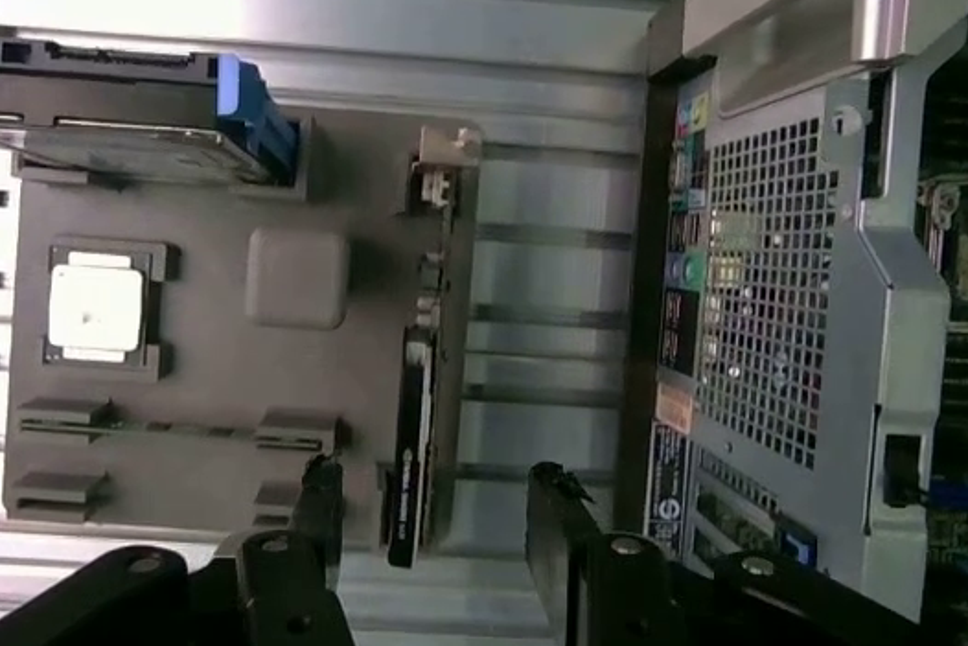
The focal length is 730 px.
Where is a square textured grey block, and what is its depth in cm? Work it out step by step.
Location: (297, 269)
Endpoints: (246, 275), (347, 282)
Span in the image = sqrt((347 - 246)^2 + (282 - 275)^2) = 101 px
Physical span: about 3.0 cm
Depth = focal length * physical span / span in the image = 730 * 3.0 / 101 = 21.7 cm
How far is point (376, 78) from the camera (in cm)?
35.8
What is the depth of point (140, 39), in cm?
35.6
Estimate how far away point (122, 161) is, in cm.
27.4
